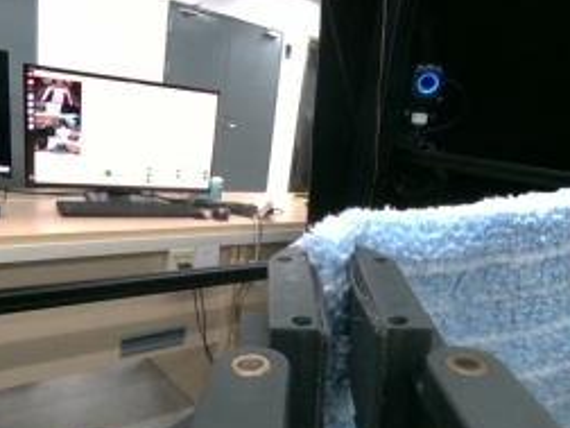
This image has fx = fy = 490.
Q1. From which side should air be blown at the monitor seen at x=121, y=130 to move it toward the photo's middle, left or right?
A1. Left

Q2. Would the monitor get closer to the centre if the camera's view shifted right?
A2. No

